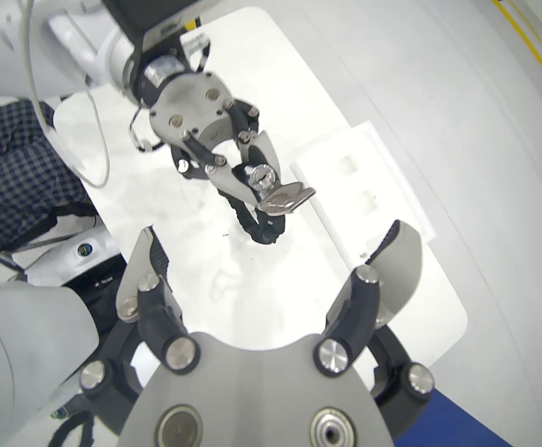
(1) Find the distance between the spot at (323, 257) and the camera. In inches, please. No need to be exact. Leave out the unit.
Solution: 18
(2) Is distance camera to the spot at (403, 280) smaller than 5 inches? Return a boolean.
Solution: True
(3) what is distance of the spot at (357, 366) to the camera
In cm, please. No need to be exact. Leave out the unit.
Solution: 43
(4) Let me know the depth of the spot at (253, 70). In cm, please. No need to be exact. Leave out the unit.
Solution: 48
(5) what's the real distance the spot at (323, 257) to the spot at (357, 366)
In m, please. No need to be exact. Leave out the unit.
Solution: 0.26
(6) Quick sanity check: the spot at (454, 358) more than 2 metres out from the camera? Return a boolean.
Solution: False
